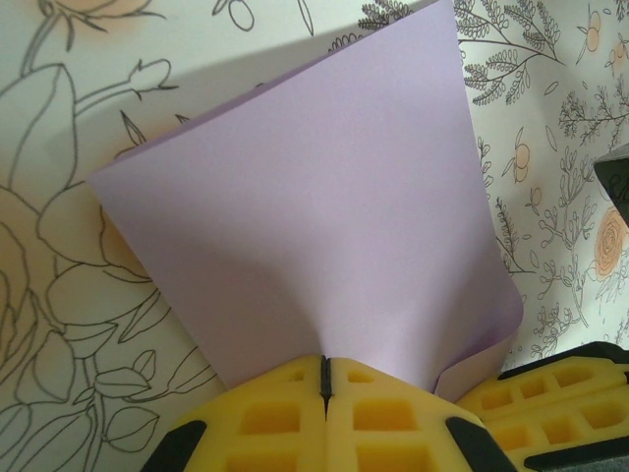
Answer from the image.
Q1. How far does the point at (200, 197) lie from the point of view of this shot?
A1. Roughly 6.9 centimeters.

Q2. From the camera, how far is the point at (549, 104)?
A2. 14.2 centimeters or so.

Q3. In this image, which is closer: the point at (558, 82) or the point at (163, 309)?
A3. The point at (163, 309) is closest.

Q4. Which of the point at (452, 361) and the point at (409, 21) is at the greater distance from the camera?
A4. The point at (452, 361).

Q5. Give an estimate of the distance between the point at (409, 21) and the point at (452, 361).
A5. Approximately 10.4 centimeters.

